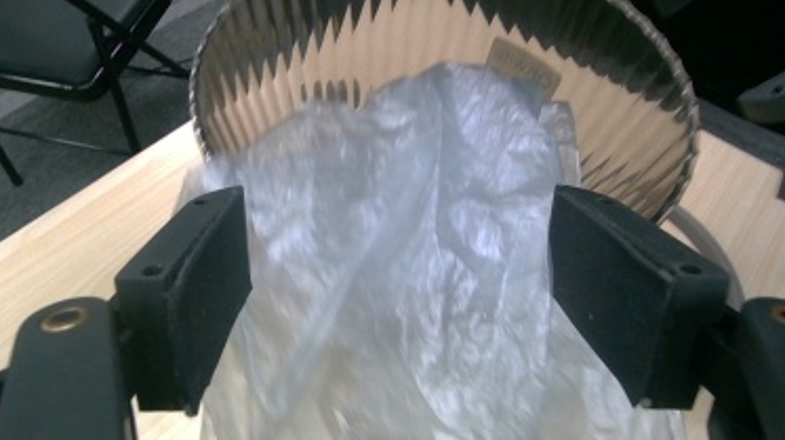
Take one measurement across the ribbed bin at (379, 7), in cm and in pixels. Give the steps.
Real span ≈ 20.9 cm
Edges: (210, 27), (693, 97)
Apparent span = sqrt((693 - 210)^2 + (97 - 27)^2) = 488 px
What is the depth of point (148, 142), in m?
1.321
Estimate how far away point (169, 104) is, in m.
1.408
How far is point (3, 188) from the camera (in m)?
1.240
